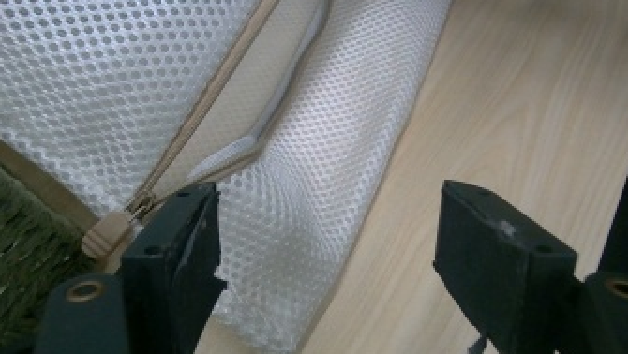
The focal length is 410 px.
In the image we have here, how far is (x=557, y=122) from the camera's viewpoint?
9.14 inches

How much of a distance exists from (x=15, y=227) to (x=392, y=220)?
14.6 cm

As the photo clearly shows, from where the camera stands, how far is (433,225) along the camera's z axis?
7.64 inches

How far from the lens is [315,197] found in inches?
7.28

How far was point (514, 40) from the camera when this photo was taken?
258mm

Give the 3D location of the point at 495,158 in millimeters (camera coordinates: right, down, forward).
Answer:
(94, -10, 215)

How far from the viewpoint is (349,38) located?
229 millimetres

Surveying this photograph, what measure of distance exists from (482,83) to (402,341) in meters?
0.153

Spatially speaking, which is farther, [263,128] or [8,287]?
[263,128]

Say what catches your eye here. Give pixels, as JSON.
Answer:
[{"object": "white mesh bag", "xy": [87, 60]}]

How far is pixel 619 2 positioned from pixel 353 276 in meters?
0.277

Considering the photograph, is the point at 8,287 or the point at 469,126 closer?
the point at 8,287

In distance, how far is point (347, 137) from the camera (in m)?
0.202

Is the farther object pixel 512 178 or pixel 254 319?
pixel 512 178

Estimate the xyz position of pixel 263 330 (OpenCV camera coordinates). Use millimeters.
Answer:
(-20, 60, 156)

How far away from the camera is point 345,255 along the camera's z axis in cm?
17.8

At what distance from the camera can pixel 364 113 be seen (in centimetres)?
21.0

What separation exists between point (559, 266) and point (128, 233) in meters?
0.132
